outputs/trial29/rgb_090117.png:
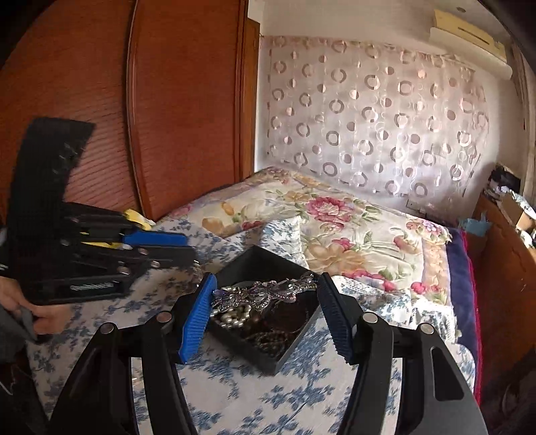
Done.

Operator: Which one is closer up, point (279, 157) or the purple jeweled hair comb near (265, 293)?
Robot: purple jeweled hair comb near (265, 293)
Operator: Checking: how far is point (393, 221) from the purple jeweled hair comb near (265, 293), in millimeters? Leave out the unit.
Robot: 1150
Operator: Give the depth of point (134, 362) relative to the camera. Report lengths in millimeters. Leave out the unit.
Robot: 177
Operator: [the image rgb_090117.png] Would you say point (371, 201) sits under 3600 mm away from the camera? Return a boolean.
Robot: true
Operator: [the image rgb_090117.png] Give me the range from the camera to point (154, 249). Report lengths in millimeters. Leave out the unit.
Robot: 136
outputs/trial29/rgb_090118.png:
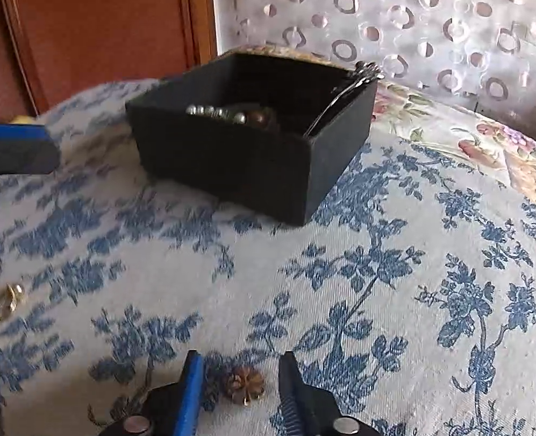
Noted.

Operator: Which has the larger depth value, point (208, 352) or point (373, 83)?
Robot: point (373, 83)
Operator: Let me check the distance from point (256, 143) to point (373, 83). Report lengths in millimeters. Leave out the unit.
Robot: 113
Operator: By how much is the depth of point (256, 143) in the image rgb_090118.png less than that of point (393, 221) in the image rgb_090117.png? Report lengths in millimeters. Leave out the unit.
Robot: 850
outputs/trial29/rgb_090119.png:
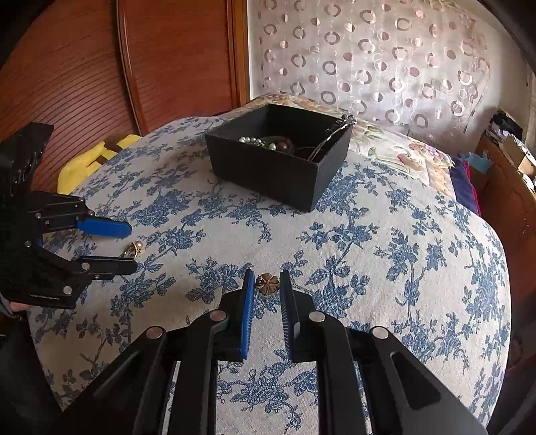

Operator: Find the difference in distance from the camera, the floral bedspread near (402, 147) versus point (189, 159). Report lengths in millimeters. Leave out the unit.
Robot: 617
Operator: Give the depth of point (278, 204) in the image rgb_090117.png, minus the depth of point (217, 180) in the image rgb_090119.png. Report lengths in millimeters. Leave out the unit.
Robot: 894
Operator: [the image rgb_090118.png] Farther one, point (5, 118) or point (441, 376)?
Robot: point (5, 118)
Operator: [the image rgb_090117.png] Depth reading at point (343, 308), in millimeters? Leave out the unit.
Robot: 82
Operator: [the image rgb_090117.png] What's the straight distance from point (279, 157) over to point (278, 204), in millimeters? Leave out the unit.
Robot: 1271
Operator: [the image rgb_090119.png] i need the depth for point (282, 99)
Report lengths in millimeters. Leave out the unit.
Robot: 1189
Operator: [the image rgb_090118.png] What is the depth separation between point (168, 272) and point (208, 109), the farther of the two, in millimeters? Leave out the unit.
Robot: 87
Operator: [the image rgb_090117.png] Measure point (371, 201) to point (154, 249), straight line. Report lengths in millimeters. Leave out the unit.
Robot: 2071
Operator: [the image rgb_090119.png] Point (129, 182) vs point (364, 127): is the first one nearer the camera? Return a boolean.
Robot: true
